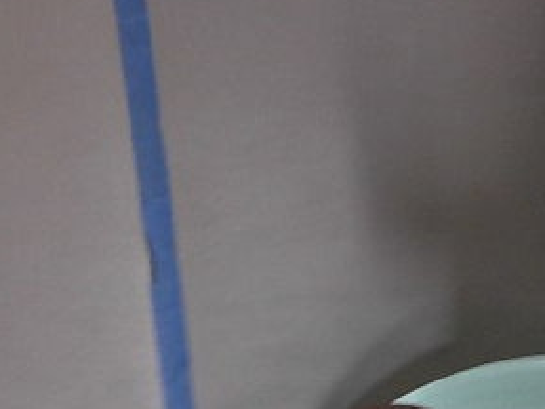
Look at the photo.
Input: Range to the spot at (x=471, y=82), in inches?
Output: 10.3
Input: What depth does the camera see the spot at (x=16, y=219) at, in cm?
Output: 28.9
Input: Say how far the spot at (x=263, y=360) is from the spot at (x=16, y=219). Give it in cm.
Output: 9.1
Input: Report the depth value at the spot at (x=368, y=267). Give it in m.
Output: 0.272
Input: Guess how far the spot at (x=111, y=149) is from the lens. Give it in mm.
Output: 282
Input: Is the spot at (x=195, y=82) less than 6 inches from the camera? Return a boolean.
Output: False
